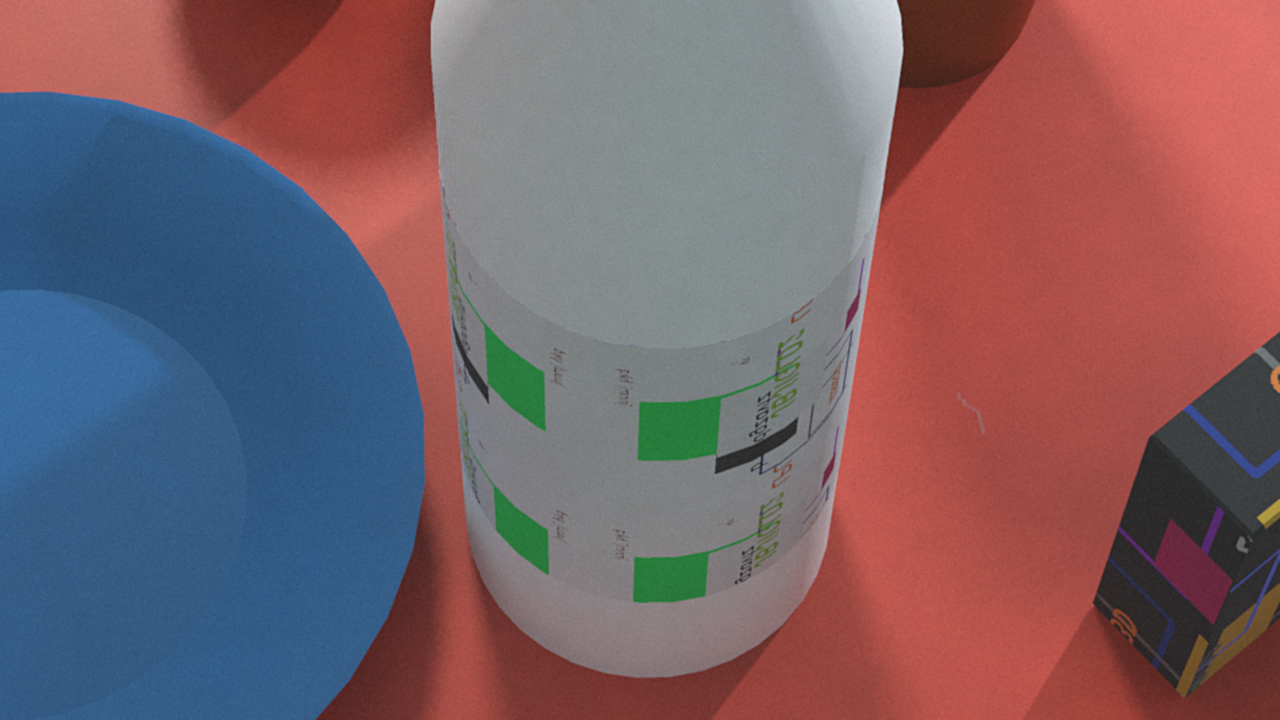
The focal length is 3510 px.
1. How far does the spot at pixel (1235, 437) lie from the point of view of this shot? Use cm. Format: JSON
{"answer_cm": 64.9}
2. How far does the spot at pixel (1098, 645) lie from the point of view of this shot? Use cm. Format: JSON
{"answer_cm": 71.9}
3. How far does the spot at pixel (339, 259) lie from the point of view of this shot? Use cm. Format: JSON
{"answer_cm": 73.1}
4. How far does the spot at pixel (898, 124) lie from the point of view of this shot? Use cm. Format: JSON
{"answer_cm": 77.3}
